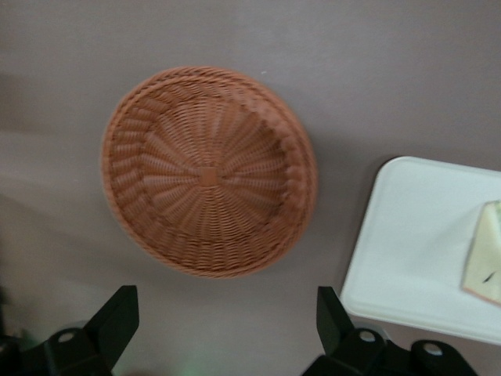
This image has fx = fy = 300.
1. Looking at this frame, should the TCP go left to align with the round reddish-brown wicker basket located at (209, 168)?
Yep.
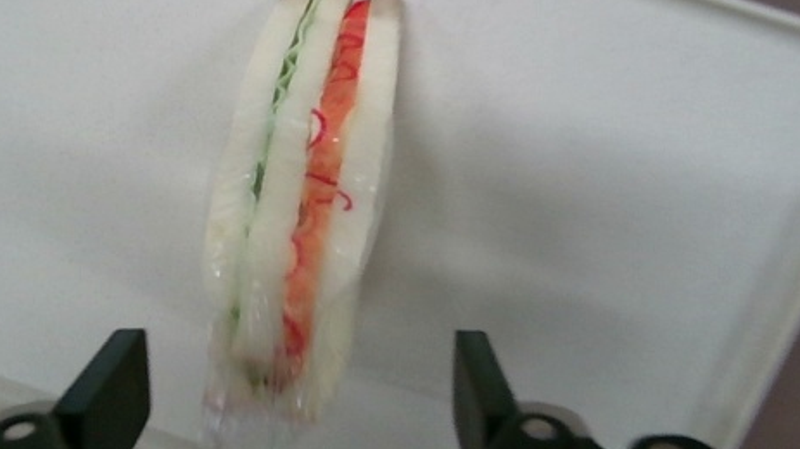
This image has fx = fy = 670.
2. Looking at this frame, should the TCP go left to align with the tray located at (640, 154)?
Nope.
